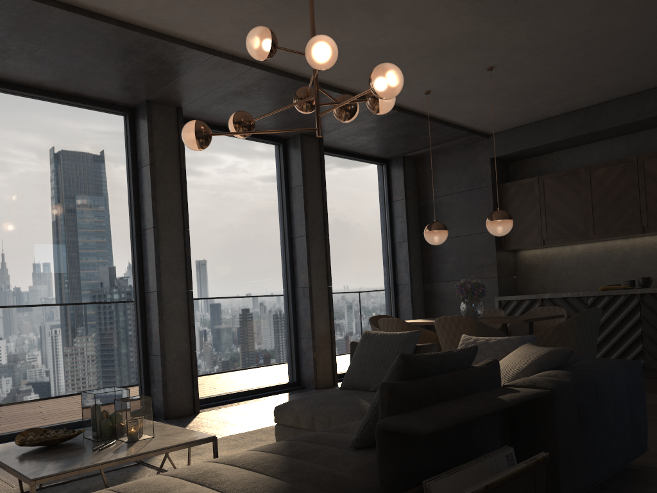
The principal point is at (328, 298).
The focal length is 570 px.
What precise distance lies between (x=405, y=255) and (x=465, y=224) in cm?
92

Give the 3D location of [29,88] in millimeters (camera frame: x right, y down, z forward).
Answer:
(-2566, -1801, 4857)

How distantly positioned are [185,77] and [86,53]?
82 cm

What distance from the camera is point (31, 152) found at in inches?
192

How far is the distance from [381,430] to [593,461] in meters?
1.23

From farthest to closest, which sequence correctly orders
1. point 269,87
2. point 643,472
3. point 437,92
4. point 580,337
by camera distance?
point 437,92, point 269,87, point 580,337, point 643,472

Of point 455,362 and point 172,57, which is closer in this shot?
point 455,362

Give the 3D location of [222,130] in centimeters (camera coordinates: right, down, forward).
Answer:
(-116, -184, 620)

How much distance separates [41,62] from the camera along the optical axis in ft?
14.5

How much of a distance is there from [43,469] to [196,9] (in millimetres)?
3073

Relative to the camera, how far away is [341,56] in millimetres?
4760

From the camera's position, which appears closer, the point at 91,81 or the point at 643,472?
the point at 643,472

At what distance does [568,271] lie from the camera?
7167 mm

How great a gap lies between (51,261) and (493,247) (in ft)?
17.0

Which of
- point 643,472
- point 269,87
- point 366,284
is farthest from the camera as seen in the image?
point 366,284

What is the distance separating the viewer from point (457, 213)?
7.74m

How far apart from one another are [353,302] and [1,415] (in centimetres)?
431

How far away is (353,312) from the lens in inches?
298

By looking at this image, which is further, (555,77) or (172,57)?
(555,77)

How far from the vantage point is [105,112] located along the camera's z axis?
17.6 feet

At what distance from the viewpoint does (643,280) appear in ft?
20.7

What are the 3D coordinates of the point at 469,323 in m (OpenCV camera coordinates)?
(1.12, 0.20, 4.49)

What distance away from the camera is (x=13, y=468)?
2616 mm
